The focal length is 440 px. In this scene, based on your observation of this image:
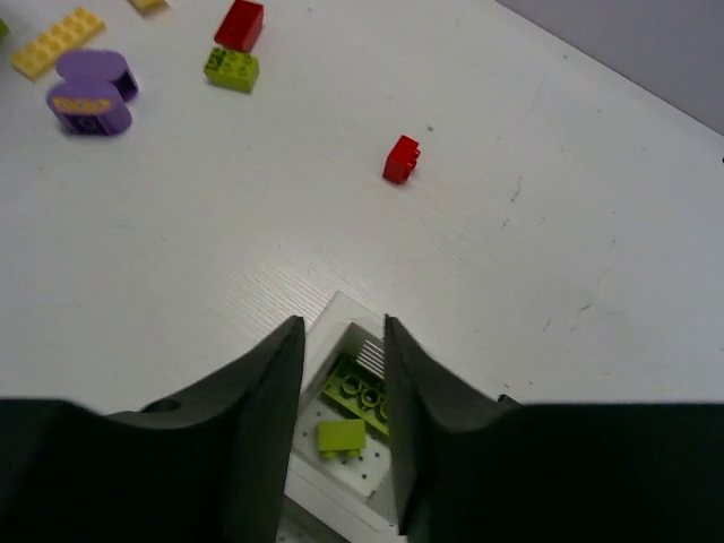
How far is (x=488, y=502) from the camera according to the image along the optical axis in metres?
0.05

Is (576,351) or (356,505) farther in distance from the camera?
(576,351)

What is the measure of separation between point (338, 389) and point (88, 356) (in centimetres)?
20.6

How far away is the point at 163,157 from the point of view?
42.3 cm

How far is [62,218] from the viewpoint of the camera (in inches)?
15.41

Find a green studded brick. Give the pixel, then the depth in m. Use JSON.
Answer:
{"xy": [360, 396], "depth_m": 0.320}

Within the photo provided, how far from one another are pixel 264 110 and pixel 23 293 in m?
0.27

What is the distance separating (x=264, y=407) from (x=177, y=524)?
1.45 inches

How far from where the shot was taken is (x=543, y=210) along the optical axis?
440mm

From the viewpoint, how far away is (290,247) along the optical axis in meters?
0.40

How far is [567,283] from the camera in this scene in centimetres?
41.5

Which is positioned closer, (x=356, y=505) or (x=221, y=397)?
(x=221, y=397)

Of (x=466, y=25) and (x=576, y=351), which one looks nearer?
(x=576, y=351)

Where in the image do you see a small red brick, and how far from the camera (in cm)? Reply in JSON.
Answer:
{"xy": [401, 158], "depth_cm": 40.9}

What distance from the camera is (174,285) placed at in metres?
0.38

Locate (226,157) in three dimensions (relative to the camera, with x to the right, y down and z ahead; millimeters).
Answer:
(-132, -117, 429)

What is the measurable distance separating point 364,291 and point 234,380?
0.998ft

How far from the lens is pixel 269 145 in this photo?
43.8 centimetres

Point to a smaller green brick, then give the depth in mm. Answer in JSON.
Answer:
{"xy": [341, 436], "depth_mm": 297}

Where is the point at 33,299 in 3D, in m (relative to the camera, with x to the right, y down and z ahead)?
(-0.274, 0.017, 0.364)
